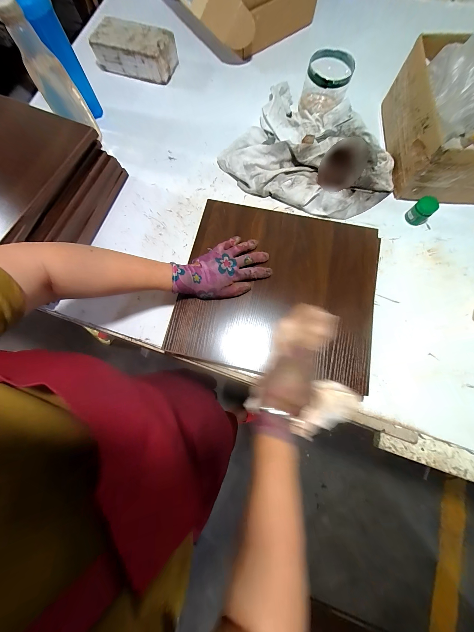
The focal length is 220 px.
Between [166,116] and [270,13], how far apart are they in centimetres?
38.5

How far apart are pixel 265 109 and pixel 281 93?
10.2cm

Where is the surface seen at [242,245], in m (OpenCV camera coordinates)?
(0.011, -0.141, 0.442)

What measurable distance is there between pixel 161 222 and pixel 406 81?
0.634 metres

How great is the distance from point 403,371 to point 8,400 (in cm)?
55.8

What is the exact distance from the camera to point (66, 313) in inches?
17.91

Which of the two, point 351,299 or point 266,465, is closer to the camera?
point 266,465

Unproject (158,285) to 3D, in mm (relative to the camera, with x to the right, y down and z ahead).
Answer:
(-131, -51, 371)

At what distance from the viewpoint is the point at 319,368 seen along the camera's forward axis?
0.396 meters

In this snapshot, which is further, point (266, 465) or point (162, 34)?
point (162, 34)

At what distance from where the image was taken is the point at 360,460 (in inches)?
48.09

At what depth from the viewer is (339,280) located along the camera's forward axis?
1.475 ft

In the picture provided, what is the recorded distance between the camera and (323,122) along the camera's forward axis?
1.793 ft

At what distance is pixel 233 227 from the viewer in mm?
470

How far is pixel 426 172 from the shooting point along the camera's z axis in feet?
1.465

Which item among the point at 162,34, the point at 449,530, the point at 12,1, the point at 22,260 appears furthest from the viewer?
the point at 449,530

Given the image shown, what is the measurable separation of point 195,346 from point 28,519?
287 millimetres

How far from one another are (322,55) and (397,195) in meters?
0.369

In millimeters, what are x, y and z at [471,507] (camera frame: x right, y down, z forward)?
(1386, 1132, 1307)

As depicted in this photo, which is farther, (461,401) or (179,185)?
(179,185)

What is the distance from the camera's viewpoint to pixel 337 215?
50.0 centimetres

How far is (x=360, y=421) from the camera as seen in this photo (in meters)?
0.401

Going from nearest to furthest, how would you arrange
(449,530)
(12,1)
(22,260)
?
(22,260)
(12,1)
(449,530)
